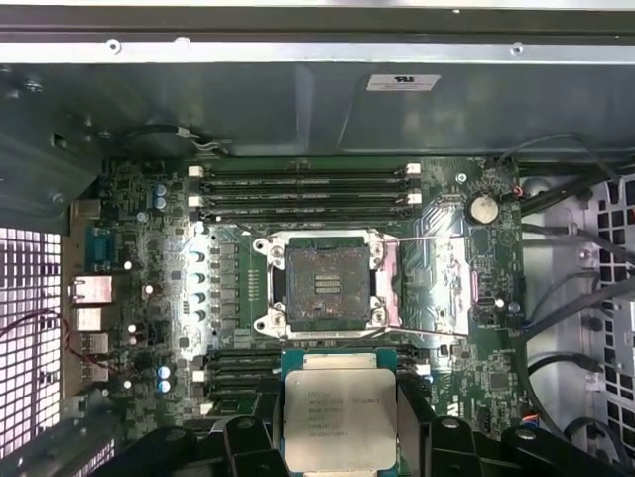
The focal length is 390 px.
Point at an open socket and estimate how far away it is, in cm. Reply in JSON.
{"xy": [323, 283], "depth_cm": 27.5}
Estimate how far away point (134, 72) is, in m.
0.142
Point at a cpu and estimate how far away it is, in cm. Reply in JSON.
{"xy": [339, 418], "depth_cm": 15.0}
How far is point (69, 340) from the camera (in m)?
0.241
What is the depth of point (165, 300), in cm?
27.4
